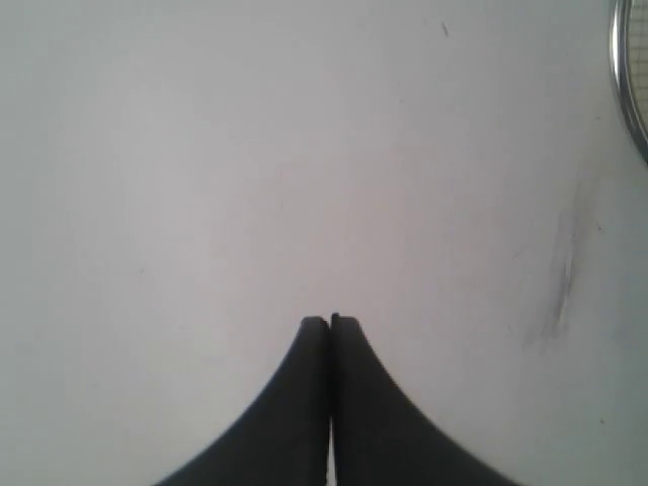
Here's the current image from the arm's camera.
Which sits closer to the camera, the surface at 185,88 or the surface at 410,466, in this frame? the surface at 410,466
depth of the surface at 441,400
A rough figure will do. approx. 30cm
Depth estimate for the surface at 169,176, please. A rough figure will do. approx. 27cm
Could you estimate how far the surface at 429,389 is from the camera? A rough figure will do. approx. 30cm
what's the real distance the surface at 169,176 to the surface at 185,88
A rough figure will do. approx. 5cm
